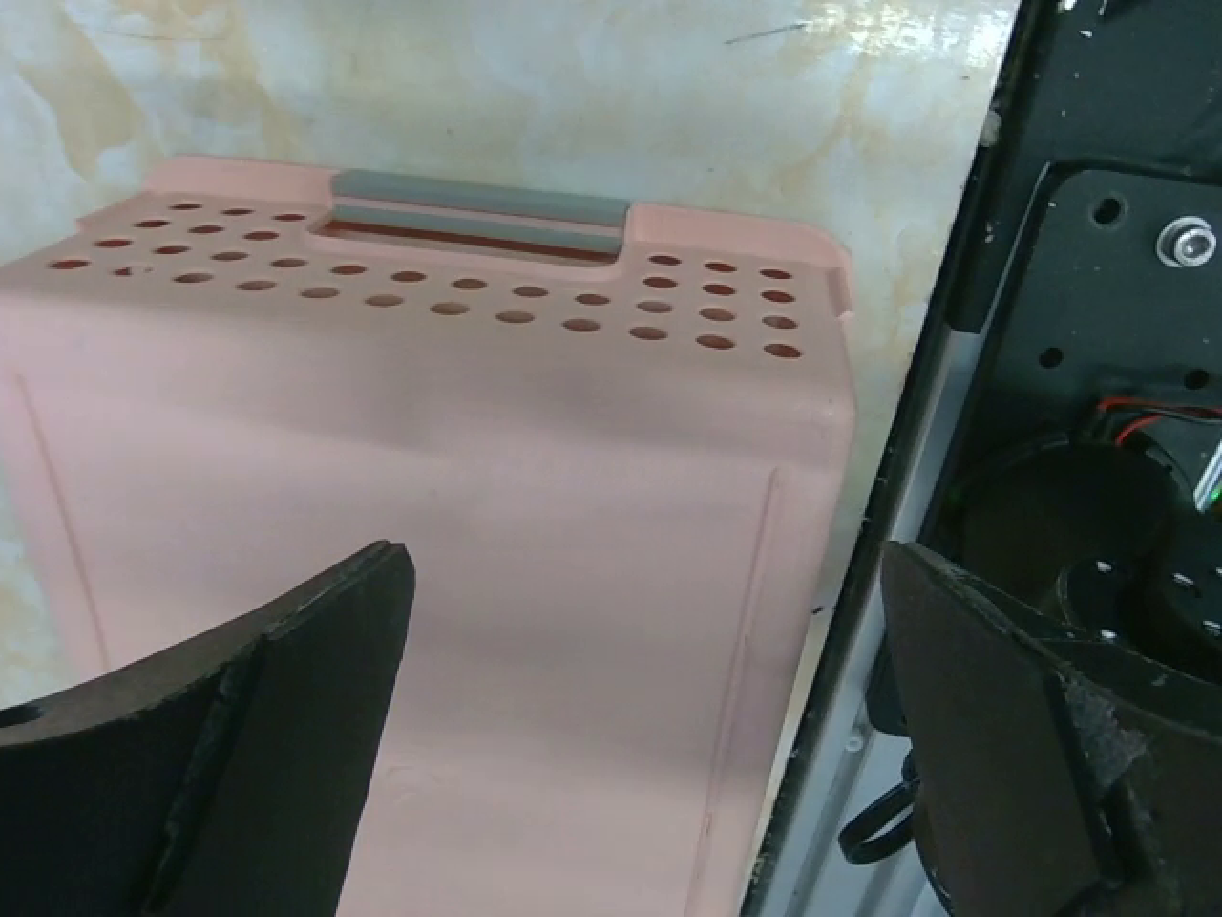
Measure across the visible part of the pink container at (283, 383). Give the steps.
Physical size ≈ 18.6 cm
Edges: (15, 506), (810, 594)
Size in pixels = √((810 - 15)² + (594 - 506)²) = 800 px
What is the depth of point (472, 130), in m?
0.22
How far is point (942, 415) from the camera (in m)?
0.25
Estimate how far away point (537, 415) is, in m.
0.16
